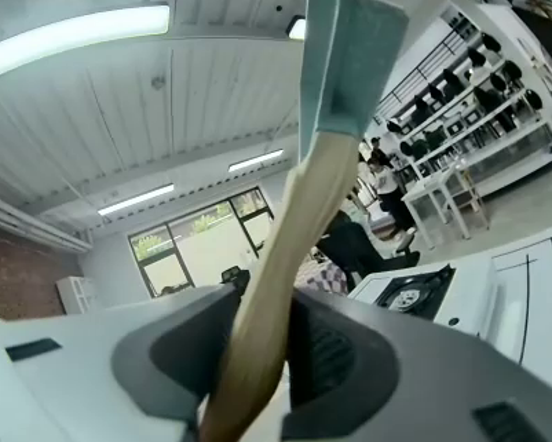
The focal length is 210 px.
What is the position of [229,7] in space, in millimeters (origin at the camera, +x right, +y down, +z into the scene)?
(-360, -1679, 1088)

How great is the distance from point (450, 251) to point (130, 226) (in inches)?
205.43

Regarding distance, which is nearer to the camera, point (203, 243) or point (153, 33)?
point (153, 33)

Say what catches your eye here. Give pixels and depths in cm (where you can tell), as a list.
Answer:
- handle [263,313]
- stove [421,293]: 47.7 cm
- table [536,291]
- pan [353,51]

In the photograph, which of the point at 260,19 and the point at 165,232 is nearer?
the point at 260,19

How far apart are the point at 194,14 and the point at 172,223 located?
3853 mm

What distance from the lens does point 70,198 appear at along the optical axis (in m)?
1.984

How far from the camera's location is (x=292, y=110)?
10.589 feet

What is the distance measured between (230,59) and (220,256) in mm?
3725

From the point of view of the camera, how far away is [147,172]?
8.168 ft

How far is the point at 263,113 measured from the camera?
2870 millimetres

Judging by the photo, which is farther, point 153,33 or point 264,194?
point 264,194

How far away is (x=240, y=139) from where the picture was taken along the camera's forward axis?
3186mm

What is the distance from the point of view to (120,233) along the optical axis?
3624 mm

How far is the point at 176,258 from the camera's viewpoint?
407.5 centimetres

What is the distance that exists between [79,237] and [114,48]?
3.876 m

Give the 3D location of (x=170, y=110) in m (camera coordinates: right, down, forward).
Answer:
(-1.172, -1.177, 1.888)

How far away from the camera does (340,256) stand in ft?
5.034
